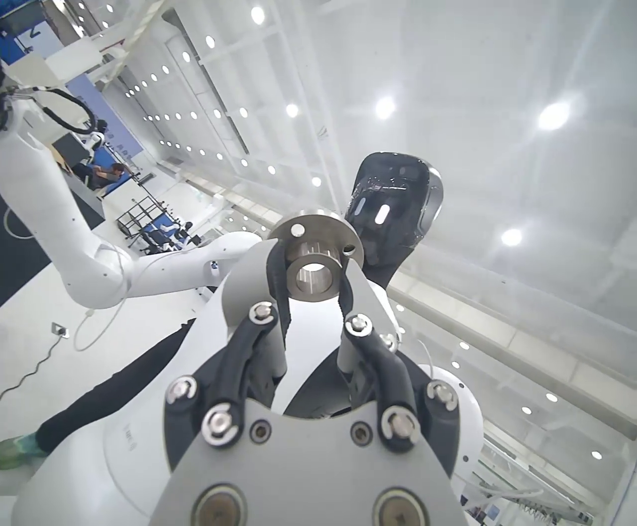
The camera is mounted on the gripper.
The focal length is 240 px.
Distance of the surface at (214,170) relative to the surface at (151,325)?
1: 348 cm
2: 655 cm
2
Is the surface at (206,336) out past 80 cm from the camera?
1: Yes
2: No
2
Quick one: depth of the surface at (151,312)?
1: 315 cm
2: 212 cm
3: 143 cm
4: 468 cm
1
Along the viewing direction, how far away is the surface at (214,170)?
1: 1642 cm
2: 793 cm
2
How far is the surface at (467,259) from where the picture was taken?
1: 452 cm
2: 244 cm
1
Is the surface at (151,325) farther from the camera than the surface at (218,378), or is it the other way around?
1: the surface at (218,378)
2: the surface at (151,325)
2
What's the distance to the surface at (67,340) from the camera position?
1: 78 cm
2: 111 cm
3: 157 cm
3
